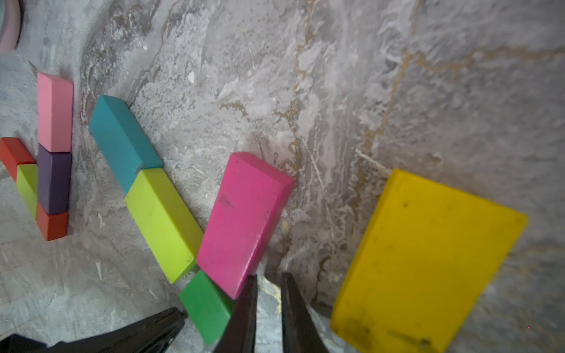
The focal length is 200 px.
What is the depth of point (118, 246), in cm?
17.0
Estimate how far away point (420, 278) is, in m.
0.061
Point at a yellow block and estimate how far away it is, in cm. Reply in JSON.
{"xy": [422, 262], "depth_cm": 6.0}
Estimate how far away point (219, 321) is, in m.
0.101
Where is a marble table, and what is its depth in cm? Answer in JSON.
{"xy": [367, 91], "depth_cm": 7.5}
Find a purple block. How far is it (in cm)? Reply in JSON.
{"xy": [54, 179], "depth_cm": 18.8}
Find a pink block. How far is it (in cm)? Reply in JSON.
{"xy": [55, 111], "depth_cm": 17.2}
